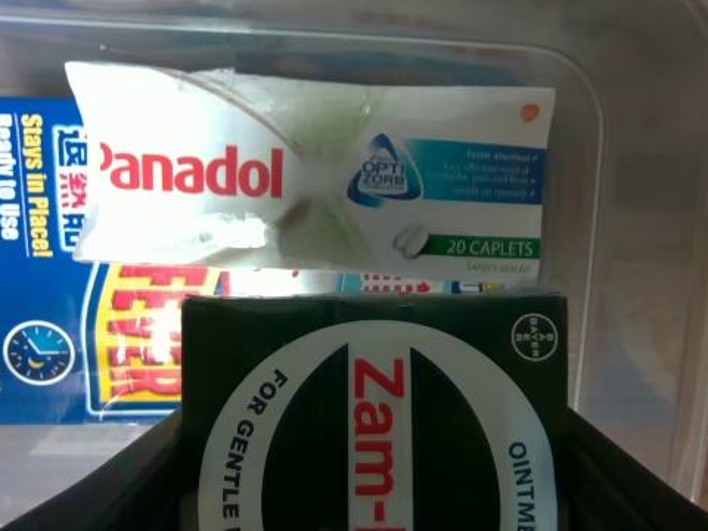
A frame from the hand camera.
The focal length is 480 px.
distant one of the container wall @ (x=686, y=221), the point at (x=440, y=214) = container wall @ (x=686, y=221)
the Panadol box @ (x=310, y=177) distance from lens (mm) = 122
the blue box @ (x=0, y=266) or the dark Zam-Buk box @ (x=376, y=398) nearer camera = dark Zam-Buk box
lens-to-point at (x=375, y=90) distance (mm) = 120
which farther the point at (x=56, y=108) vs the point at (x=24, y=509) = point at (x=24, y=509)
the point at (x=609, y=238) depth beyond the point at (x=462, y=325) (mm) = 108
